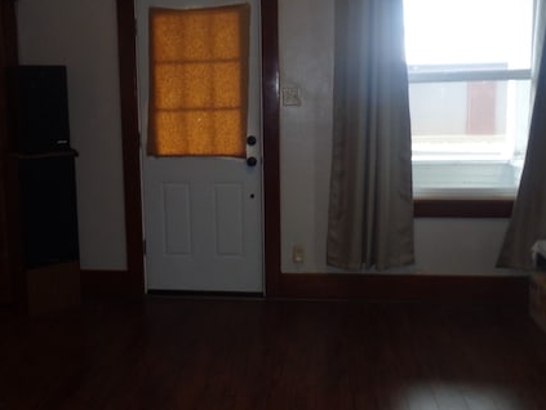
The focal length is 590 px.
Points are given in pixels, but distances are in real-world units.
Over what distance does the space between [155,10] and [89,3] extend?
444 millimetres

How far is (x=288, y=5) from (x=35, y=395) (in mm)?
2603

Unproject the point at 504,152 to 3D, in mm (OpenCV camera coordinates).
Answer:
(1455, -336, 3879)

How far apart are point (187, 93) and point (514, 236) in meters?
2.17

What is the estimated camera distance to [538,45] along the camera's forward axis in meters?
3.47

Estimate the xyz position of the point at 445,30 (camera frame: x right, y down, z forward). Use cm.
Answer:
(107, -109, 372)

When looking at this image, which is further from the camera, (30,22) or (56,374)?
(30,22)

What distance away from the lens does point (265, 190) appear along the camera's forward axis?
384 centimetres

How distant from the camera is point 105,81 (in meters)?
3.81

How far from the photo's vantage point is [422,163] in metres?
3.88

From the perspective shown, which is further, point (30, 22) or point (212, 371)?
point (30, 22)

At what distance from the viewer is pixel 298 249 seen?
3.91 meters

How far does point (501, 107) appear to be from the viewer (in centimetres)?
381

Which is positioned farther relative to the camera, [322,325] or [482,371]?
[322,325]

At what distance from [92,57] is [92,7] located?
0.33 metres

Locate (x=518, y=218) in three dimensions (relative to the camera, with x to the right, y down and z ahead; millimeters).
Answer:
(1436, 75, 3639)

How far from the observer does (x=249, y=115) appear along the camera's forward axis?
149 inches

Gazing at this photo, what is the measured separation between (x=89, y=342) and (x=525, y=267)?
2.55m

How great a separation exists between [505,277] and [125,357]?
236cm

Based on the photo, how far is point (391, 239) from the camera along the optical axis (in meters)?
3.70

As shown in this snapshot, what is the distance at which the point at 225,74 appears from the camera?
374cm
